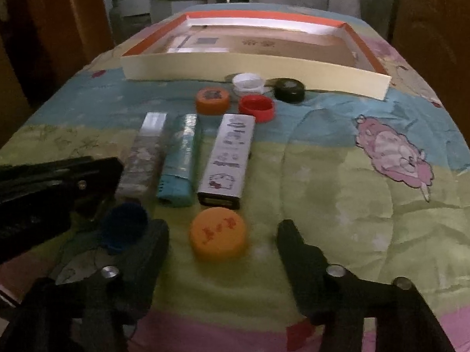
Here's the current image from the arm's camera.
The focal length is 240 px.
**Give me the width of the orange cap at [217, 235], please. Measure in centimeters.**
2.9 cm

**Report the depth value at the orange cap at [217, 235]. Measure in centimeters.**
11.6 cm

